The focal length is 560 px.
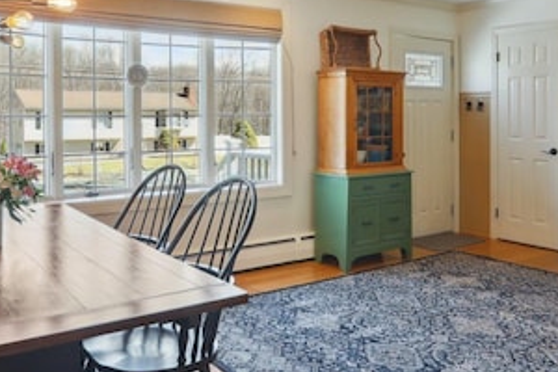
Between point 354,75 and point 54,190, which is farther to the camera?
point 354,75

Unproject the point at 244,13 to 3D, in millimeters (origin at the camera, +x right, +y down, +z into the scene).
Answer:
(-275, -1347, 4234)

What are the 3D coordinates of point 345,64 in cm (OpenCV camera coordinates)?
(56, -108, 489)

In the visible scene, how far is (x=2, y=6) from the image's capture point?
10.2 ft

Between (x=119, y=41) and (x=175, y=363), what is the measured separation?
2588mm

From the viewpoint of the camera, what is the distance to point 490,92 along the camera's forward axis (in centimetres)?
572

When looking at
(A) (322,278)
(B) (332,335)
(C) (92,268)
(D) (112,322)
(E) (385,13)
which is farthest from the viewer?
(E) (385,13)

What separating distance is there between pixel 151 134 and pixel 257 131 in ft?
3.13

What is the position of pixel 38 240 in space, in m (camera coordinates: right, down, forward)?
(-0.95, 0.21, 2.16)

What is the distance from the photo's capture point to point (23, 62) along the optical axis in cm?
340

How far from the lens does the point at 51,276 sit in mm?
1723

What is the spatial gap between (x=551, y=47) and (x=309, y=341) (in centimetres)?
370

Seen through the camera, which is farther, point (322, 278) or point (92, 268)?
point (322, 278)

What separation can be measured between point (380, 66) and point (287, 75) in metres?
1.09

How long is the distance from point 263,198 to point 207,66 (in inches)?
44.9

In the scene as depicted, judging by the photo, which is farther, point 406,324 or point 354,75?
point 354,75

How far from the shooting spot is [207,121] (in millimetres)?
4270

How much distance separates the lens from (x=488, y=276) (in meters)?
4.51

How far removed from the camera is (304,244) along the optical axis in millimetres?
4857

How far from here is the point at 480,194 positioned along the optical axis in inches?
233

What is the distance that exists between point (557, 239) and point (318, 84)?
252 cm

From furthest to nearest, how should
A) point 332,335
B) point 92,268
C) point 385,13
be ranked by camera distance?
point 385,13 → point 332,335 → point 92,268

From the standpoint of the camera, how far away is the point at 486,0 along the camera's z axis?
560 centimetres
